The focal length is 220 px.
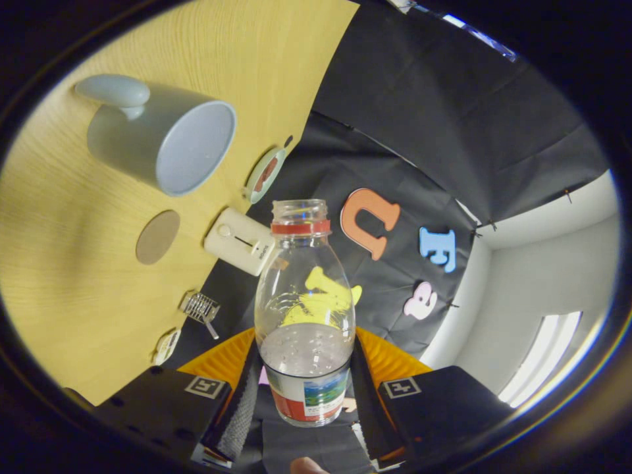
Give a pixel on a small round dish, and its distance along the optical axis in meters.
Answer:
(266, 174), 0.579 meters

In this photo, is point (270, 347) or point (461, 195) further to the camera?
point (461, 195)

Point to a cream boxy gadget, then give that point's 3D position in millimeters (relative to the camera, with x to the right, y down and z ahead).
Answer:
(239, 241), at (-177, 12, 478)

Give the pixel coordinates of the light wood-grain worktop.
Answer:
[68,284]

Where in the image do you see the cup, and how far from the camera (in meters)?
[161,138], 0.066 meters

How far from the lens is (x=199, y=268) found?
22.47 inches

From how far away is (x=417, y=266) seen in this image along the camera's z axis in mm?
1117

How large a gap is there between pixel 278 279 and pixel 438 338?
72.09 inches

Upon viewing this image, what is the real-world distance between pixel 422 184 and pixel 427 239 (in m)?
0.37

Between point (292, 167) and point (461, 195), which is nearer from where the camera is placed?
point (292, 167)

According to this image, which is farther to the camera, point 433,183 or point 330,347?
point 433,183

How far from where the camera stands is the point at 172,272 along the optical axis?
381mm

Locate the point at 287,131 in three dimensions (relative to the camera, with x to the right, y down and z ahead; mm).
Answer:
(-87, -389, 616)

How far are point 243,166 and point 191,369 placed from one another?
0.48 meters

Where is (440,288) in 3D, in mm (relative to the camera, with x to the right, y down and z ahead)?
(798, 367, 1182)

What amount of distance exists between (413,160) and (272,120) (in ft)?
3.07

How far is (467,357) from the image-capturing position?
1436mm

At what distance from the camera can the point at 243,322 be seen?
77.0 centimetres

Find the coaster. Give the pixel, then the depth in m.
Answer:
[158, 237], 0.266 m

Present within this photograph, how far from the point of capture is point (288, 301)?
0.325ft

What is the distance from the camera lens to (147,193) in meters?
0.19

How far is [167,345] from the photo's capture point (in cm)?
45.3

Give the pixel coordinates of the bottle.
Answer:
(304, 309)
